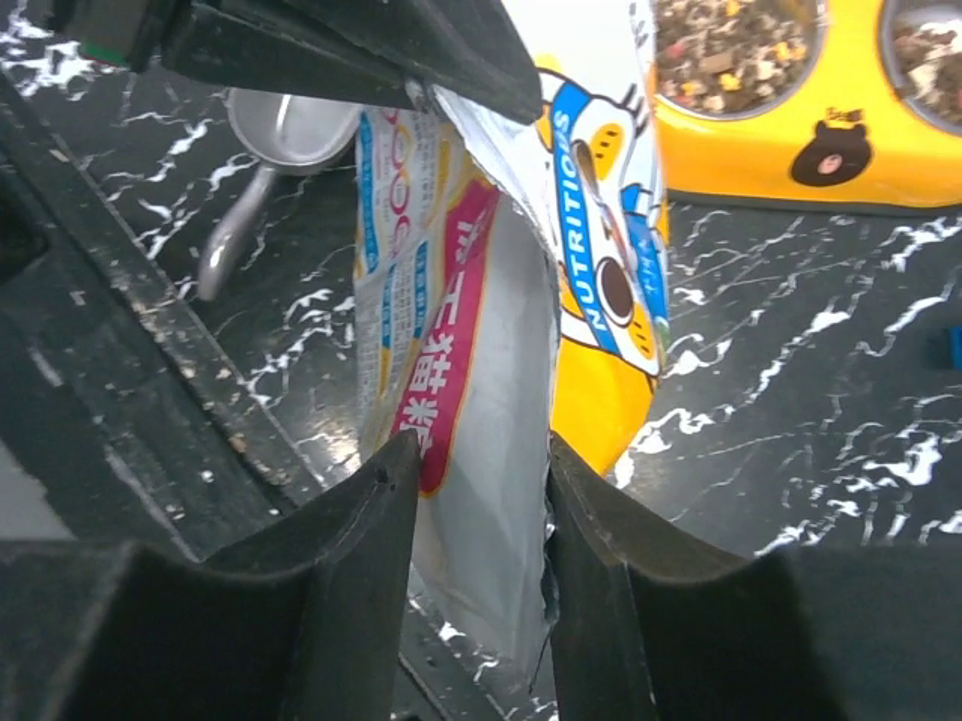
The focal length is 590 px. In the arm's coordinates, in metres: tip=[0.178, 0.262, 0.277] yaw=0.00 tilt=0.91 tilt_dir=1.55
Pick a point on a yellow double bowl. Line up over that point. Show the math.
Yellow double bowl: at (847, 119)
Going straight down, the gripper lands at: (475, 444)
Error right in the image ≈ 0.247 m
Error up in the image ≈ 0.193 m
Image right, in the arm's axes = (cos(yaw), sin(yaw)) = (cos(0.00), sin(0.00)) = (1.000, 0.000)
Image up, in the arm's axes = (-sin(yaw), cos(yaw)) = (0.000, 1.000)
Move = error right × image right + error up × image up = 0.247 × (1.000, 0.000) + 0.193 × (0.000, 1.000) = (0.247, 0.193) m
New position = tip + move = (0.178, 0.262) + (0.247, 0.193) = (0.425, 0.455) m
Distance to move = √(0.247² + 0.193²) = 0.313 m
Lined up to begin with (within 0.02 m)? 0.313 ≥ 0.02, so no
